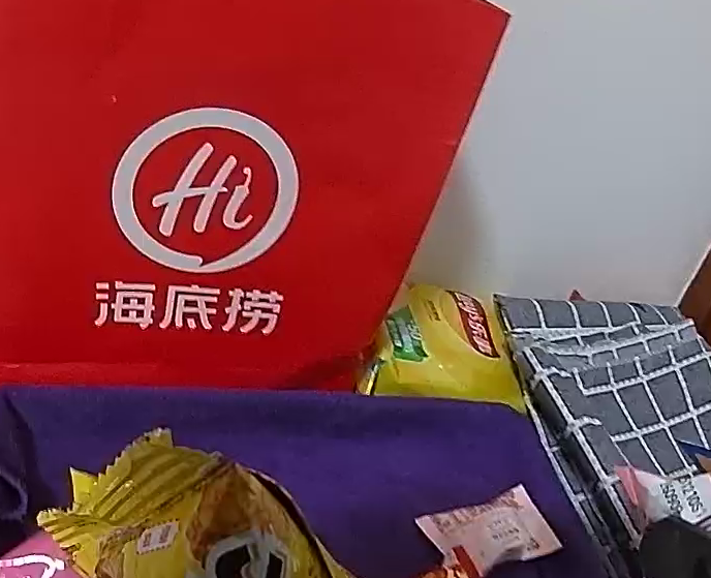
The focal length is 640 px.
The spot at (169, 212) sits 0.279 metres from the camera.
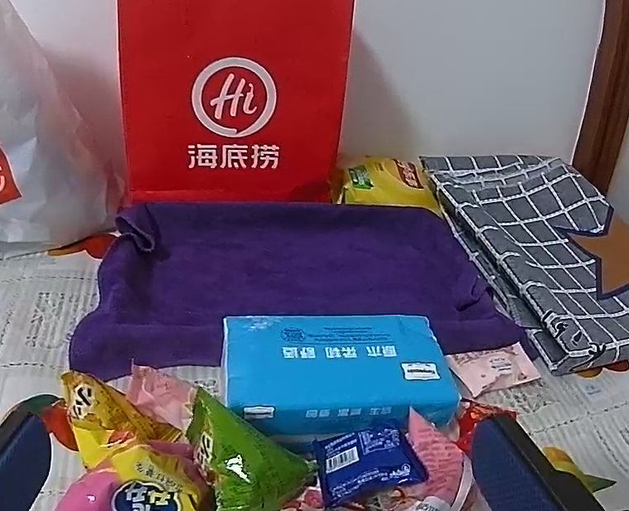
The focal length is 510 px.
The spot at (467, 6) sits 0.604 metres from the camera.
